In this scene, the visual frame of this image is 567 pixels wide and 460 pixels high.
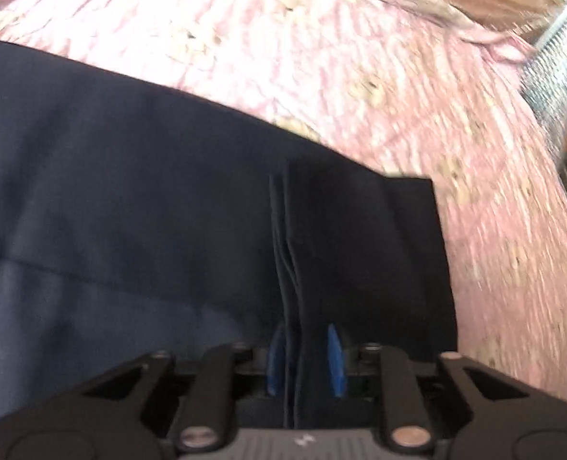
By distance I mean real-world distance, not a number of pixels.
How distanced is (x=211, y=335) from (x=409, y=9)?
527 millimetres

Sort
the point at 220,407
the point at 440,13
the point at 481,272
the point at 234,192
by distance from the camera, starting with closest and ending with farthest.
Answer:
the point at 220,407, the point at 234,192, the point at 481,272, the point at 440,13

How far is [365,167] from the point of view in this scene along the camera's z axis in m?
0.254

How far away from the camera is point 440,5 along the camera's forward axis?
0.460 metres

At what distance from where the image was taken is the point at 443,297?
0.219 m

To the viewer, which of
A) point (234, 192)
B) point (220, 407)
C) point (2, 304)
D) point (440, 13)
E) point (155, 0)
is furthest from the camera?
point (440, 13)

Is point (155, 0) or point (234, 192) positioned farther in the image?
point (155, 0)

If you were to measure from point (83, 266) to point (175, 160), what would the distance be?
0.255ft

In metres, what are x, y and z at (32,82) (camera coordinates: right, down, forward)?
(-0.154, -0.092, 0.167)

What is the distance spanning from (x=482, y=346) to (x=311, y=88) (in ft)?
0.820

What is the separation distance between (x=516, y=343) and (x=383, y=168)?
206 mm

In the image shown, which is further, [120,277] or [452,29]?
[452,29]

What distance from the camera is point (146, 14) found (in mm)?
230

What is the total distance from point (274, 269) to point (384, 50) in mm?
303

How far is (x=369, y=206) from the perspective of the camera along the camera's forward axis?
0.229 metres

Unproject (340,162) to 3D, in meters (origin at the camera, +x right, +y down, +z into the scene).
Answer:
(0.039, -0.047, 0.243)

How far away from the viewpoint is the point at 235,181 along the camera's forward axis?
204 mm

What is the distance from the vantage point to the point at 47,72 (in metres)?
0.174

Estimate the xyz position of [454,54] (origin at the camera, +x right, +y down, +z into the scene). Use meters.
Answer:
(0.255, -0.273, 0.459)

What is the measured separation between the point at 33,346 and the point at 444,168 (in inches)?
13.35

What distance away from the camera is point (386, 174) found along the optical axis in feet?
0.876

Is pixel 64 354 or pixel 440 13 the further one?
pixel 440 13

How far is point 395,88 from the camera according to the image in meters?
0.330
